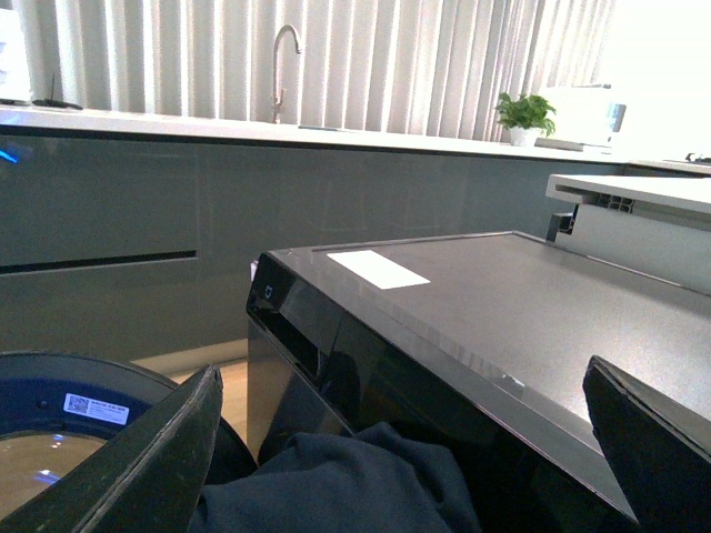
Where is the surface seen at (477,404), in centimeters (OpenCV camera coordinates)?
(8.1, 8.9, 29.5)

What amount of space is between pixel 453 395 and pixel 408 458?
2.15 inches

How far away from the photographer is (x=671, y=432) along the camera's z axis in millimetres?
76

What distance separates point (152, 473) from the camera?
0.235 feet

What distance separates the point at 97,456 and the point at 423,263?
1.851 ft

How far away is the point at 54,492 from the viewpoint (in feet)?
0.208

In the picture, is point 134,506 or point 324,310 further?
point 324,310

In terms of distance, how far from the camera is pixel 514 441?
0.267 metres

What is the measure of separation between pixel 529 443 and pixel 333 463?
0.116m

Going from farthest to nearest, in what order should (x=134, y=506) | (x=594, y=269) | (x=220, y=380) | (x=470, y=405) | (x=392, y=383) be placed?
(x=594, y=269)
(x=392, y=383)
(x=470, y=405)
(x=220, y=380)
(x=134, y=506)

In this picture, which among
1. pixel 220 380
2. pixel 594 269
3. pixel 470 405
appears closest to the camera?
pixel 220 380

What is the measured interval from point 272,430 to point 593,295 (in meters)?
0.447

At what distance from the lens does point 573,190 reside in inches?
32.29

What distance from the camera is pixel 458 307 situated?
1.558ft

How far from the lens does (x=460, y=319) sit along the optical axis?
1.462 feet

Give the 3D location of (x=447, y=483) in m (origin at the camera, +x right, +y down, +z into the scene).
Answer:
(0.055, 0.128, 0.266)

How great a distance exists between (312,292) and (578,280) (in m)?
0.385

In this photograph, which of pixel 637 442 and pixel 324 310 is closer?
pixel 637 442

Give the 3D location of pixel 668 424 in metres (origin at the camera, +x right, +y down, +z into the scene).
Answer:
(0.055, 0.027, 0.077)

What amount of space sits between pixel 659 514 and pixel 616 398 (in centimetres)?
2.1

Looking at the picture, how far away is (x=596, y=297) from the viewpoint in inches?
21.95

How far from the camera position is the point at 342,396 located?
42.1 cm
